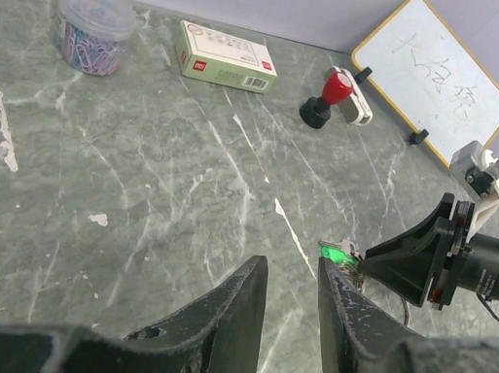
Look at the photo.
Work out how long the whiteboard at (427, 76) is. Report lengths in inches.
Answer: 11.7 inches or so.
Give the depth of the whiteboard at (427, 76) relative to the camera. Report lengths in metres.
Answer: Approximately 0.691 metres.
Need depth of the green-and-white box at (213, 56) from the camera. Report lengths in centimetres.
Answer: Roughly 41.8 centimetres.
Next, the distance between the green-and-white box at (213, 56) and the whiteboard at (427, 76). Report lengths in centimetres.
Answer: Somewhere around 43.1 centimetres.
